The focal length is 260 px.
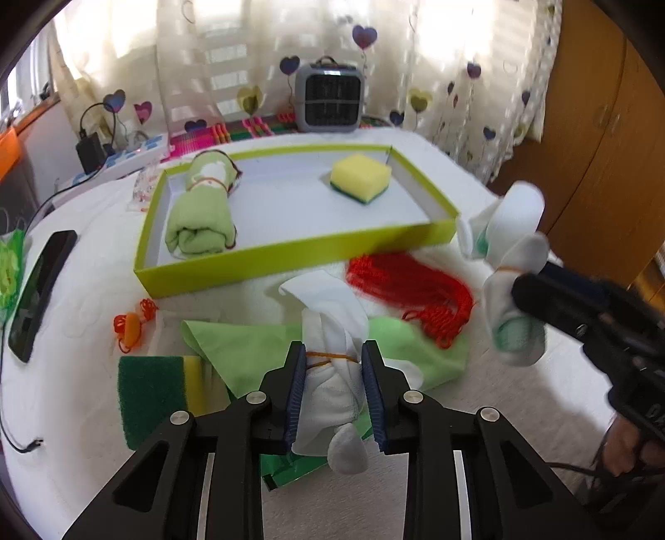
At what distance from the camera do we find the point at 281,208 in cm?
23.4

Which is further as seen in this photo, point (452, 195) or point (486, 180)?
point (486, 180)

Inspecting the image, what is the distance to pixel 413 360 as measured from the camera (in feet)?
0.490

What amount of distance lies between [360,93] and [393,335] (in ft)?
1.317

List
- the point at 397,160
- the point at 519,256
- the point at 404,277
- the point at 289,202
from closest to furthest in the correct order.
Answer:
the point at 519,256
the point at 404,277
the point at 289,202
the point at 397,160

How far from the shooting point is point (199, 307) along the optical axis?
0.168 metres

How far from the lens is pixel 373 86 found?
472mm

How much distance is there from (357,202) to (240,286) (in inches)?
5.69

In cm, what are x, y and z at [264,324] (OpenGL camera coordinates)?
(-4.6, -2.9, -16.8)

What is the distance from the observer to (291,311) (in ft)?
0.584

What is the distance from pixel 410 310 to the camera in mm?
187

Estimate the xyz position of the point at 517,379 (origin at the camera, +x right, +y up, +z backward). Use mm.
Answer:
(152, -79, -158)

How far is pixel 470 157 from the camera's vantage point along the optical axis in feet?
2.492

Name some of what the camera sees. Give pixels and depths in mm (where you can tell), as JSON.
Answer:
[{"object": "green-and-yellow scouring sponge", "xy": [158, 398], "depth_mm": 99}, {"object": "grey heater", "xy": [330, 99], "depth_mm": 347}, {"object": "black phone", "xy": [42, 290]}, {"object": "yellow sponge", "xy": [359, 178], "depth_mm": 235}, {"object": "white bedcover", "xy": [62, 394]}, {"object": "rolled green towel", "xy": [199, 219], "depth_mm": 163}]

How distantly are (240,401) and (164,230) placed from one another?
8.03 inches

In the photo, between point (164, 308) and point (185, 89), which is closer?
point (164, 308)

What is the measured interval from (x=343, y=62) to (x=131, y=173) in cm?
48.0

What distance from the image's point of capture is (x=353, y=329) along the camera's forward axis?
128 mm
